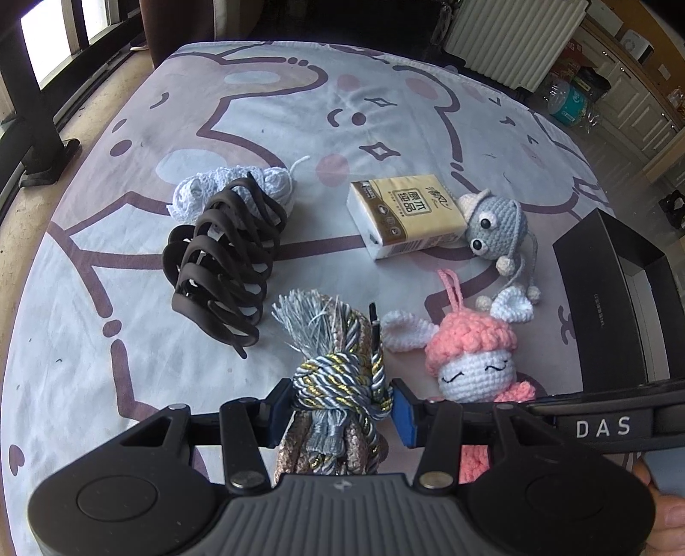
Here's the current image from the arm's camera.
> depth of point [237, 51]
[A] 101.7 cm
[B] 30.5 cm
[C] 16.7 cm
[D] 55.7 cm
B
> Camera-to-point [365, 303] range?
[A] 20.4 cm
[B] 5.5 cm
[C] 39.5 cm
[D] 10.5 cm
A
> Is point [120, 158] set back farther from the camera than point [221, 182]?
[A] Yes
[B] No
A
> Please give distance of point [531, 324] from point [270, 208].
[A] 41.2 cm
[B] 21.5 cm
B
> How far does point [270, 208] lie from the point of view of this shot?
[A] 5.8 cm
[B] 10.3 cm
[C] 3.3 cm
[D] 18.3 cm
D
> Is point [96, 424] more distant from the camera than 6.1 cm?
[A] Yes
[B] No
A
